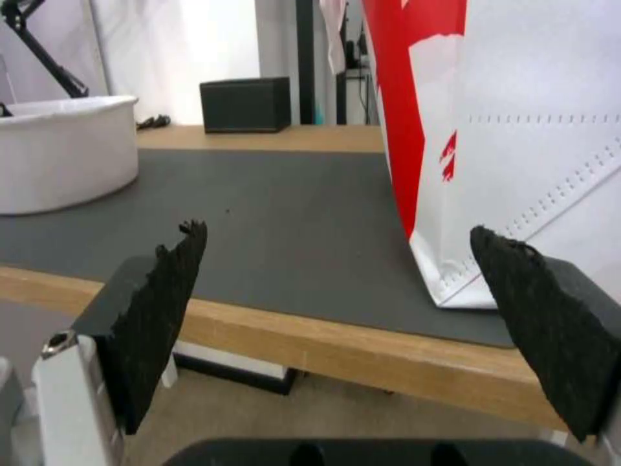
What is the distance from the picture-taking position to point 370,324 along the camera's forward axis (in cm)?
23.9

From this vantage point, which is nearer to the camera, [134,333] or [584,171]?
[134,333]

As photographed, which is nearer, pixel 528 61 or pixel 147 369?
pixel 147 369

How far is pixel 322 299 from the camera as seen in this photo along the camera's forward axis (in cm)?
27.0

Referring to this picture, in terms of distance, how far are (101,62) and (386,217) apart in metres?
1.038

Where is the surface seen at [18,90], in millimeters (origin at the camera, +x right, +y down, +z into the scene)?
(-1025, -371, 1104)

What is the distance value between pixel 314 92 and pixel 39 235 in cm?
81.0

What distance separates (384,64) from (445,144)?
0.219 feet

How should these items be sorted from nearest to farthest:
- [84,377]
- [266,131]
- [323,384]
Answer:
[84,377] → [266,131] → [323,384]

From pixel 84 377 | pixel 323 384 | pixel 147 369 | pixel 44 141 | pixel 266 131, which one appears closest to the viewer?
pixel 84 377

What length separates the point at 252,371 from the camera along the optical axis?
1.286 m

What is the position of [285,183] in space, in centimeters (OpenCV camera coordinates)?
(-4.0, -5.7, 49.7)

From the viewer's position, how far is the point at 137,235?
14.62 inches

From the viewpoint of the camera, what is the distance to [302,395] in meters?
1.231

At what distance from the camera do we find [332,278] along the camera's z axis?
11.61 inches

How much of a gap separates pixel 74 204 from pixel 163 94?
657 millimetres

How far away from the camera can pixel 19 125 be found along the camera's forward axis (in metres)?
0.354

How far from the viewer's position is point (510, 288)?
0.339ft

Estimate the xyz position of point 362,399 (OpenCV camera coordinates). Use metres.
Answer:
(0.198, 0.480, 1.208)

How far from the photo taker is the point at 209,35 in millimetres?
885

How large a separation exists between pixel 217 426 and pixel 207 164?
861mm

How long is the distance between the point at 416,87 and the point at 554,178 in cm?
9.5

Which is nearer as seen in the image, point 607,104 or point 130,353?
point 130,353
